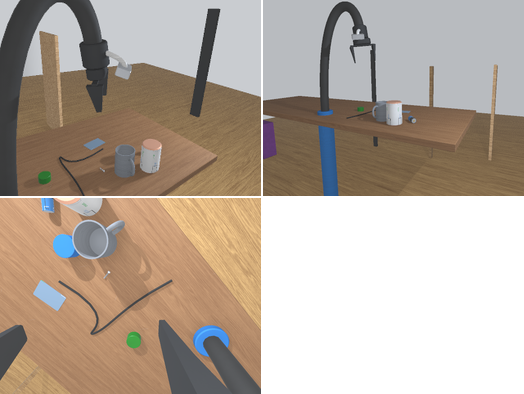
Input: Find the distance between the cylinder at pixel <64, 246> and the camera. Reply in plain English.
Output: Roughly 35.6 cm.
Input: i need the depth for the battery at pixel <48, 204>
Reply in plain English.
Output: The camera is 35.4 cm from the battery at pixel <48, 204>.
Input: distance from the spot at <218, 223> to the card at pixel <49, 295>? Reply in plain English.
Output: About 123.3 cm, straight-line.
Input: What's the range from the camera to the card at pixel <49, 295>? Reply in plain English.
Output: I'd say 44.5 cm.
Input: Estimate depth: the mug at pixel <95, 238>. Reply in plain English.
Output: 38.4 cm from the camera.
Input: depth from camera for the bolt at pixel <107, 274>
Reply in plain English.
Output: Approximately 40.7 cm.
